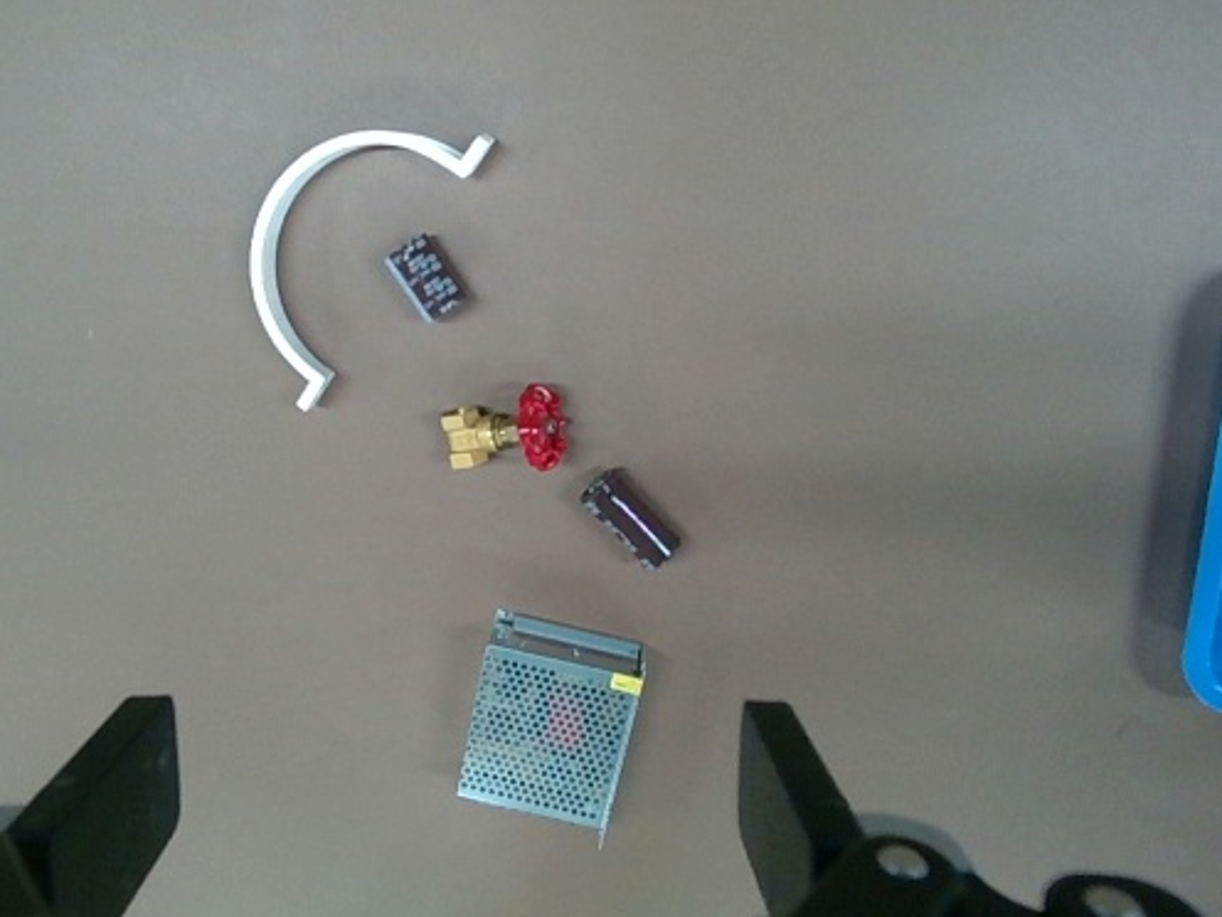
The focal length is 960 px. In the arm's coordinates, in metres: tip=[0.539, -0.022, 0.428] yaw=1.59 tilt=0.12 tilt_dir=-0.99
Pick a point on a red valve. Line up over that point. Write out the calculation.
Red valve: at (540, 420)
Going straight down, the gripper lands at: (573, 384)
Offset right in the picture ~ -0.017 m
Offset up in the picture ~ -0.015 m
Picture right, in the arm's axes = (cos(yaw), sin(yaw)) = (cos(1.59), sin(1.59)) = (-0.019, 1.000)
Picture up, in the arm's axes = (-sin(yaw), cos(yaw)) = (-1.000, -0.019)
Move = offset right * picture right + offset up * picture up = -0.017 * (-0.019, 1.000) + (-0.015) * (-1.000, -0.019) = (0.015, -0.017) m
Target = tip + move = (0.539, -0.022) + (0.015, -0.017) = (0.554, -0.039) m
Length of the move = sqrt(0.015**2 + (-0.017)**2) = 0.023 m
Lined up already (within 0.02 m)? 0.023 >= 0.02, so no
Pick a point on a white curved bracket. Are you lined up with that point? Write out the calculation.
White curved bracket: at (464, 161)
Going straight down, the gripper lands at: (573, 384)
Offset right in the picture ~ -0.059 m
Offset up in the picture ~ 0.134 m
Picture right, in the arm's axes = (cos(yaw), sin(yaw)) = (cos(1.59), sin(1.59)) = (-0.019, 1.000)
Picture up, in the arm's axes = (-sin(yaw), cos(yaw)) = (-1.000, -0.019)
Move = offset right * picture right + offset up * picture up = -0.059 * (-0.019, 1.000) + 0.134 * (-1.000, -0.019) = (-0.133, -0.062) m
Target = tip + move = (0.539, -0.022) + (-0.133, -0.062) = (0.406, -0.084) m
Length of the move = sqrt((-0.133)**2 + (-0.062)**2) = 0.147 m
Lined up (within 0.02 m)? 0.147 >= 0.02, so no
